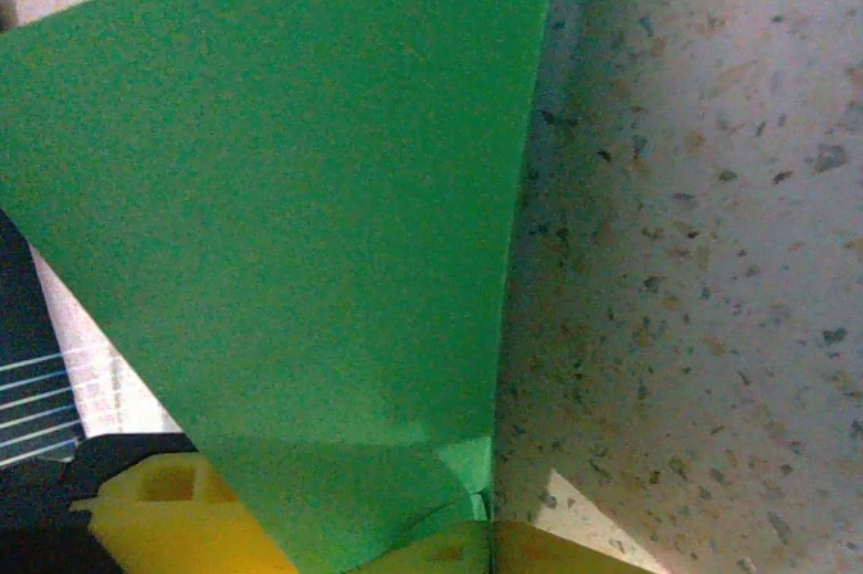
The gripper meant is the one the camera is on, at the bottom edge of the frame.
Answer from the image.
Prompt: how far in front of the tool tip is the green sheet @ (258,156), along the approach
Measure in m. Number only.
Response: 0.010

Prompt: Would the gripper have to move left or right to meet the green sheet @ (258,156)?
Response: left

